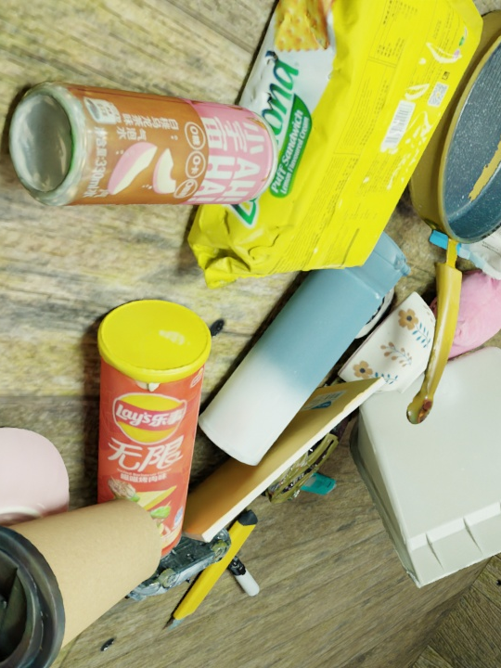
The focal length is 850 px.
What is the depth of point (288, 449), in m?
0.747
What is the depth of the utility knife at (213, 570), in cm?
92.6
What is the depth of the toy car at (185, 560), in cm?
78.0
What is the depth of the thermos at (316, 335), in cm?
70.4
